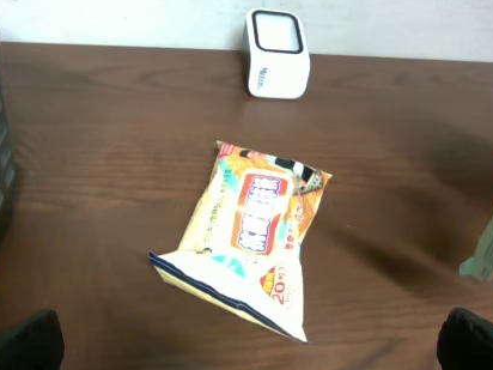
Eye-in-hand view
Lateral offset direction of the snack bag located at (x=232, y=265) relative to the TCP: left or right?
Answer: left
Going 10 centimeters along the direction the fingers point: short of the snack bag located at (x=232, y=265) still? Reply YES or NO.
Answer: YES
